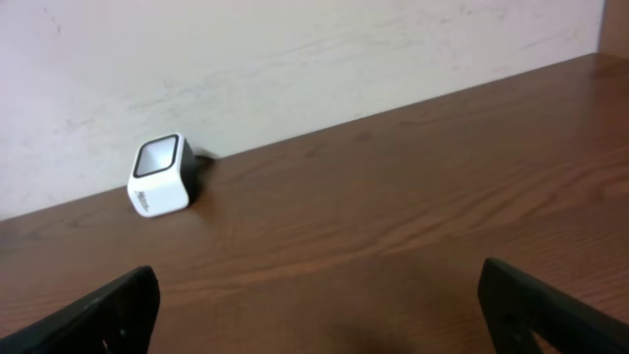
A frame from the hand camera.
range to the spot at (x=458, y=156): 409 millimetres.
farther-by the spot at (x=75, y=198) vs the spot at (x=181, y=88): 94 millimetres.
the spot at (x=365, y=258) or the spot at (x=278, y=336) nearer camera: The spot at (x=278, y=336).
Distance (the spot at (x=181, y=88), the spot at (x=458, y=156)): 456 millimetres.
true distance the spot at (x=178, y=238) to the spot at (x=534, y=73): 644 millimetres.
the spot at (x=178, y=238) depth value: 429 millimetres.
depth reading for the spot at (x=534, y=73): 558 millimetres.
